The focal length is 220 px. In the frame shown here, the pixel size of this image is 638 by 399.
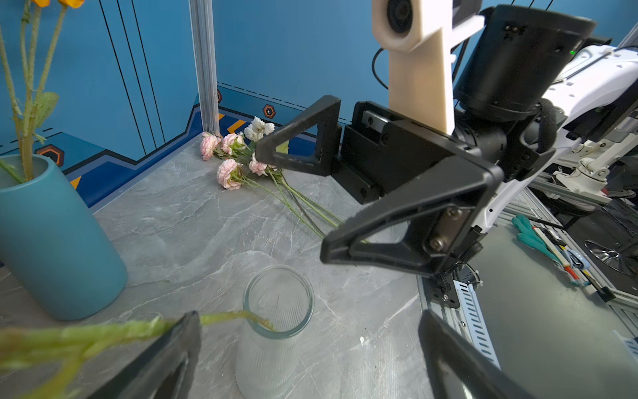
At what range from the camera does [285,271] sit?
23.8 cm

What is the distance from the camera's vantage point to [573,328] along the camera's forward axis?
49.8 centimetres

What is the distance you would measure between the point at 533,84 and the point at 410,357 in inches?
16.04

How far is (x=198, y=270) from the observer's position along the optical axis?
0.421 m

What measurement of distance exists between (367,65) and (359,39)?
64 mm

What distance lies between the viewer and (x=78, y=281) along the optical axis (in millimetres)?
298

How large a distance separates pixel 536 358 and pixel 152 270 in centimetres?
74.3

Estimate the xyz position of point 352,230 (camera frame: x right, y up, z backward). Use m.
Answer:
(0.018, -0.015, -0.099)

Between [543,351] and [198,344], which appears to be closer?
[198,344]

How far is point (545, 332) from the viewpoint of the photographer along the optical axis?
1.559 ft

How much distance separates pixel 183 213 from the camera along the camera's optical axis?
512mm

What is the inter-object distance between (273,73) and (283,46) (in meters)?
0.076

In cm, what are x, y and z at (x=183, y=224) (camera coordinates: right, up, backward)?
(-27.9, -6.0, -49.0)

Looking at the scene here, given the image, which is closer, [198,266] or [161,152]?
[198,266]

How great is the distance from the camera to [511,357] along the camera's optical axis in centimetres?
42.3

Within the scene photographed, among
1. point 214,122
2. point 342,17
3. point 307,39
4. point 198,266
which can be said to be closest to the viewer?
point 198,266

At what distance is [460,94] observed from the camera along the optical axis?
0.572ft

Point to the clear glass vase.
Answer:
[276, 345]
